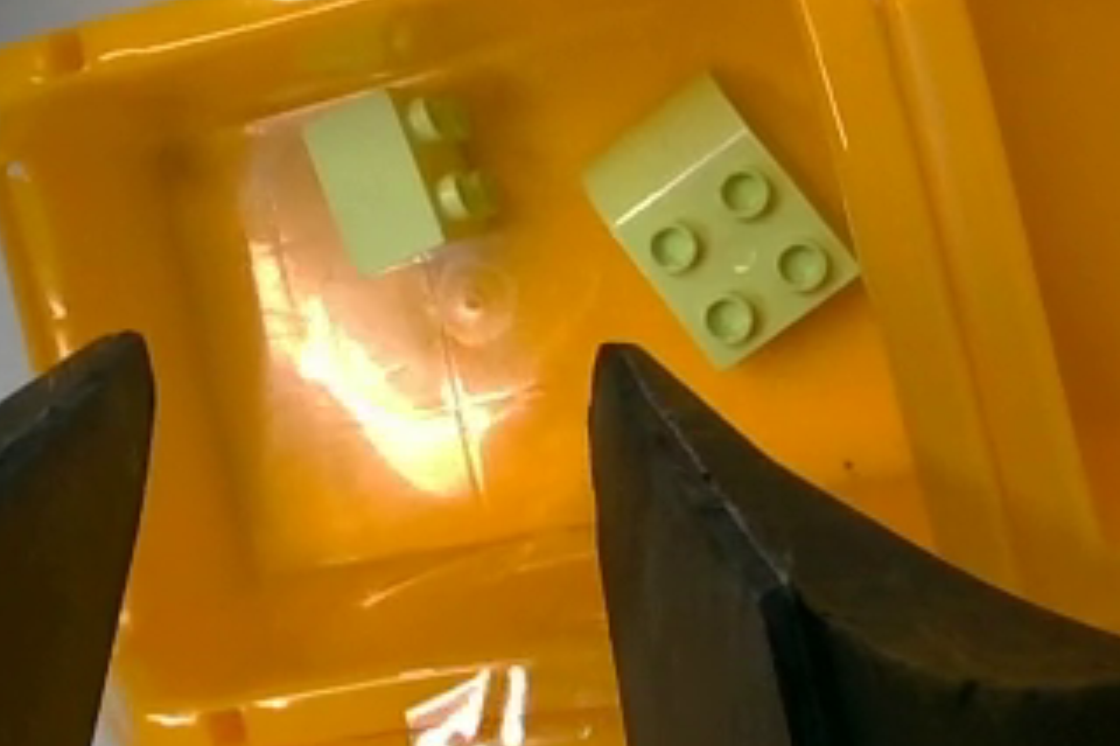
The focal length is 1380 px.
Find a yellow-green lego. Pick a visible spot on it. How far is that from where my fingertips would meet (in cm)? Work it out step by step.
Where the fingertips would meet: pixel (362, 373), depth ≈ 14.9 cm
Yellow-green lego: pixel (691, 194), depth ≈ 24.7 cm
Forward = object depth − fingertip depth = 24.7 − 14.9 = 9.8 cm
Right of the fingertips ≈ 5.5 cm
Down from the fingertips ≈ -2.0 cm
Straight-line distance = √(forward² + right² + down²) = √(9.8² + 5.5² + (-2.0)²) = 11.4 cm
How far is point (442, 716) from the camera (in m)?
0.207
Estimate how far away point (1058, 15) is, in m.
0.244
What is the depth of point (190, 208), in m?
0.299
